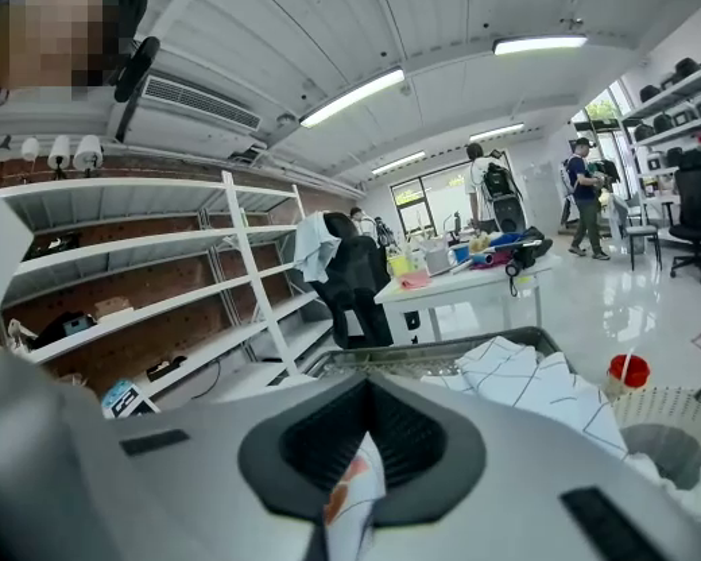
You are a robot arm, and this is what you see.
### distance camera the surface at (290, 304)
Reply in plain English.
About 2.30 m.

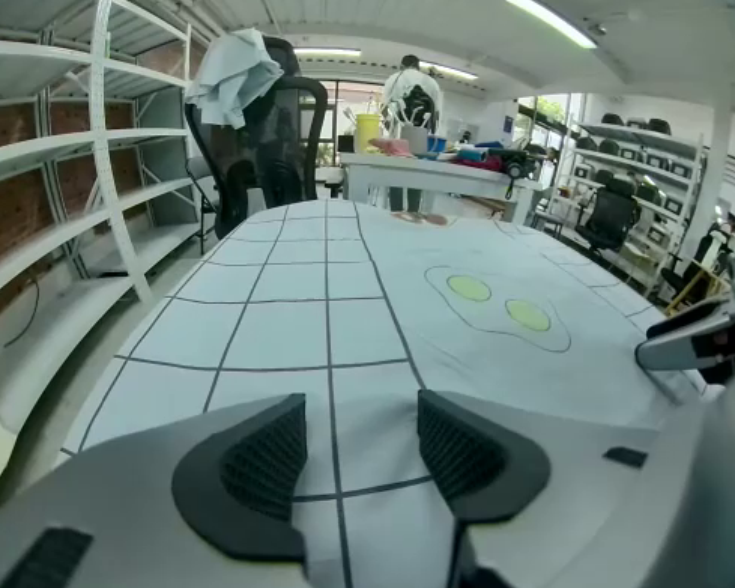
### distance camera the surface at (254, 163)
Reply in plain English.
About 0.68 m.

